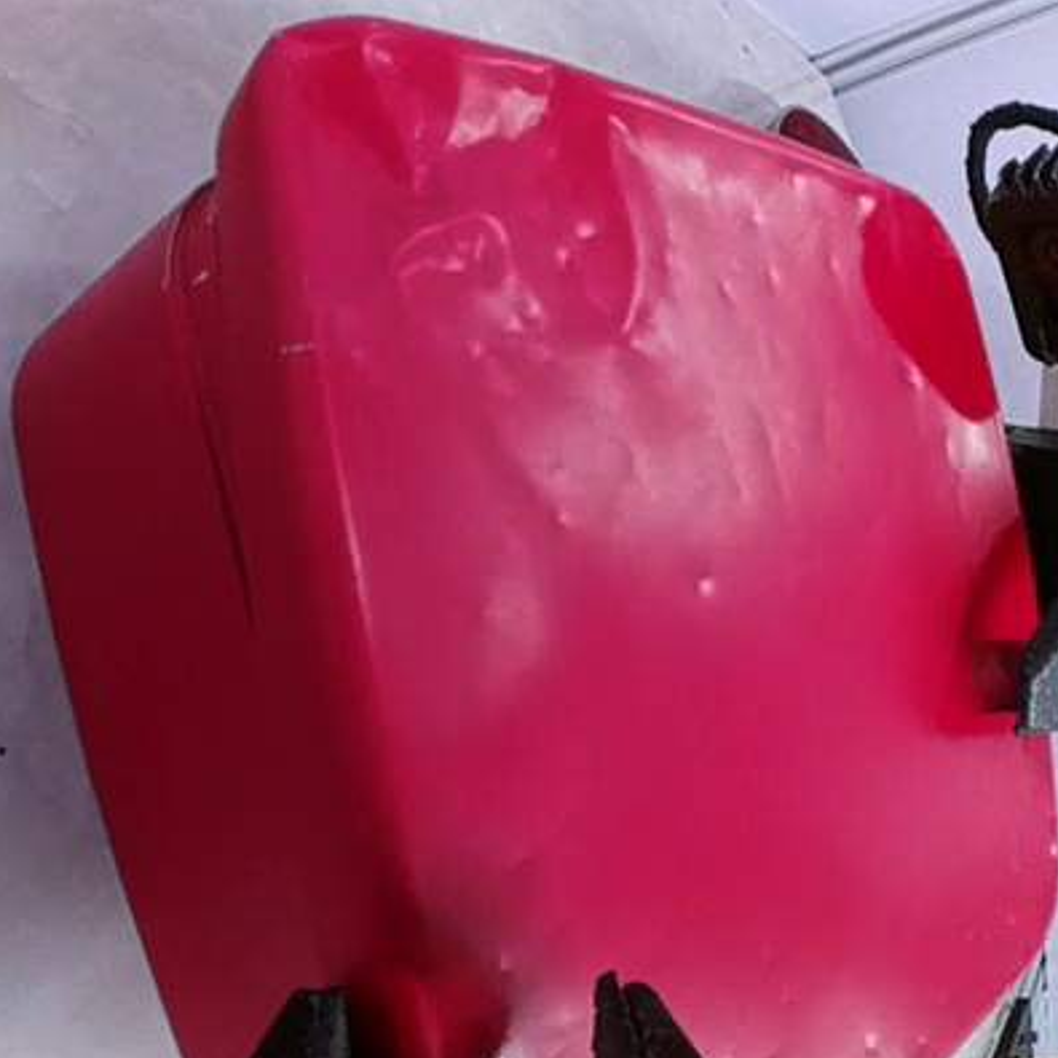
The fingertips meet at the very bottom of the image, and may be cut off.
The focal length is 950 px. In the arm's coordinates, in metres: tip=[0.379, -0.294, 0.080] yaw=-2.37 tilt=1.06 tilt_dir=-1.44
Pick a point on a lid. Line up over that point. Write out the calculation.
Lid: at (620, 529)
Where the gripper would land: (471, 1024)
Error right in the picture ≈ 0.015 m
Error up in the picture ≈ 0.057 m
Picture right, in the arm's axes = (cos(yaw), sin(yaw)) = (cos(-2.37), sin(-2.37)) = (-0.717, -0.697)
Picture up, in the arm's axes = (-sin(yaw), cos(yaw)) = (0.697, -0.717)
Move = error right × picture right + error up × picture up = 0.015 × (-0.717, -0.697) + 0.057 × (0.697, -0.717) = (0.029, -0.051) m
New position = tip + move = (0.379, -0.294) + (0.029, -0.051) = (0.408, -0.345) m
Distance to move = √(0.029² + (-0.051)²) = 0.059 m
Lined up before the move (within 0.02 m)? 0.059 ≥ 0.02, so no
